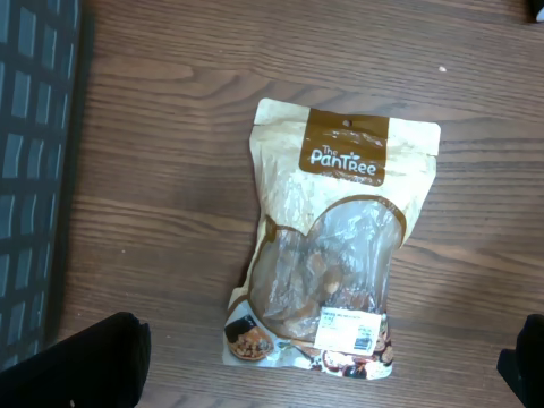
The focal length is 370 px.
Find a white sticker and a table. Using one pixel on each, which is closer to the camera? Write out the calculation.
White sticker: pixel (350, 332), depth ≈ 29.6 cm
Table: pixel (524, 136), depth ≈ 33.8 cm
Comparison: 29.6 < 33.8
Answer: white sticker
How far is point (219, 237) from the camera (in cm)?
32.3
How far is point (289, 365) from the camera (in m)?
0.305
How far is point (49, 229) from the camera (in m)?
0.265
